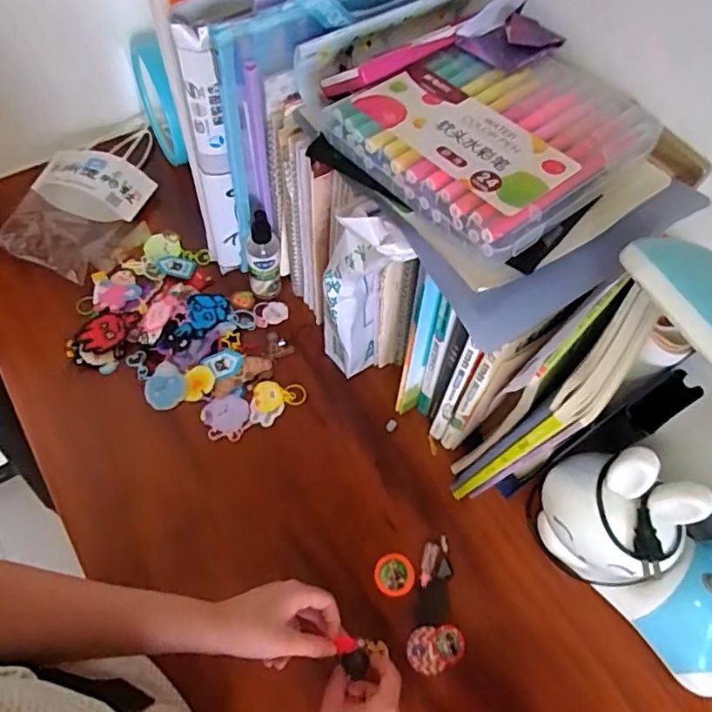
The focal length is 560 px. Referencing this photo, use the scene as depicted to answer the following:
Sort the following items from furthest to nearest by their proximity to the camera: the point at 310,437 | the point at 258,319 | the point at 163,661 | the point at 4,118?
1. the point at 4,118
2. the point at 258,319
3. the point at 310,437
4. the point at 163,661

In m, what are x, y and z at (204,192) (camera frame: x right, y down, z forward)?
(-0.158, -0.171, 0.593)

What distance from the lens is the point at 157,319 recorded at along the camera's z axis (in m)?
0.663

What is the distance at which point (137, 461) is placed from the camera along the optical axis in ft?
2.137

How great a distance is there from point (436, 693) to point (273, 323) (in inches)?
17.08

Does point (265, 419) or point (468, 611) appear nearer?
point (468, 611)

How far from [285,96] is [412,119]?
0.152 m

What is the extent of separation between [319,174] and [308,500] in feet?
1.078

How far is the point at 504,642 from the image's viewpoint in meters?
0.550

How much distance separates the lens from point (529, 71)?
442 millimetres

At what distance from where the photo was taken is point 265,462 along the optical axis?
0.613m

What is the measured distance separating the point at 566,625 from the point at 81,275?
2.178ft

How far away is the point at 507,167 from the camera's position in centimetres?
38.3

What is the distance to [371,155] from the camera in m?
0.415

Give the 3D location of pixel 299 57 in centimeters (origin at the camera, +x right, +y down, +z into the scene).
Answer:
(-4.6, -24.6, 46.6)

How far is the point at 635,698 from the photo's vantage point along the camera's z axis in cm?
52.0

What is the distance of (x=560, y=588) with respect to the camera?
567mm

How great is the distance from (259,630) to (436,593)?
0.614 ft

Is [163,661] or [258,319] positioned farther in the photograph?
[258,319]

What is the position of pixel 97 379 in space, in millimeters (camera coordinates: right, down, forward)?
(-305, 27, 667)

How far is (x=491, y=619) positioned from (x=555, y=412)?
0.288 metres

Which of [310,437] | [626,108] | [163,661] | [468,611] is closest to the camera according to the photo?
[626,108]

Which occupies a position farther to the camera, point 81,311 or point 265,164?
point 81,311
